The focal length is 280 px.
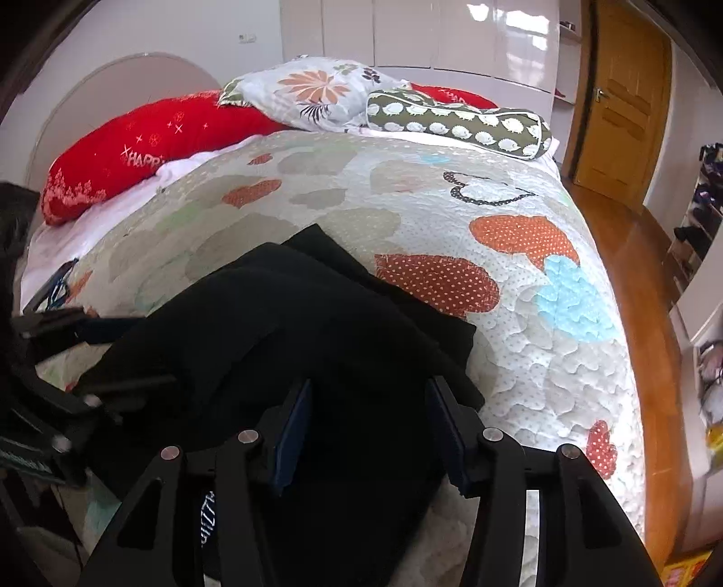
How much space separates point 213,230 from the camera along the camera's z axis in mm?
274

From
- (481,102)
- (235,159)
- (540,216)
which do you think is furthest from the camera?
(481,102)

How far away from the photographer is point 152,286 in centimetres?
21.5

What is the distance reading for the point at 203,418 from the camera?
0.105 metres

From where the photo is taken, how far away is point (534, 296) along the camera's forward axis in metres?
0.183

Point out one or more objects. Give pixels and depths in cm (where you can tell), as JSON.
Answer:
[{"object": "patterned bolster", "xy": [457, 122], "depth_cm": 45.3}, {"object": "red pillow", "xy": [136, 145]}]

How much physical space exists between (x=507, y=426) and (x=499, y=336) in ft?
0.197

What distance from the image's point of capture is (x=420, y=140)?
1.569 ft

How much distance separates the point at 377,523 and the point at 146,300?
26.0 cm

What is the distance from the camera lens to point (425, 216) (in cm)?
25.1

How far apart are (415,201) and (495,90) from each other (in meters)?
1.844

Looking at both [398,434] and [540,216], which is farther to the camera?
[540,216]

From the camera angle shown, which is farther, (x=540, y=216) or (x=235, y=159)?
(x=235, y=159)

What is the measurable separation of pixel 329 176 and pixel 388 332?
1.009ft

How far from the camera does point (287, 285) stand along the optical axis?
0.138m

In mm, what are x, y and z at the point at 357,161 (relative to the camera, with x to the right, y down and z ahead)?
(-17, -224, 374)

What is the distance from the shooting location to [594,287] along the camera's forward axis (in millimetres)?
191

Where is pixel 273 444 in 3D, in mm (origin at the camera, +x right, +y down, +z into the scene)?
(-27, 39, 71)
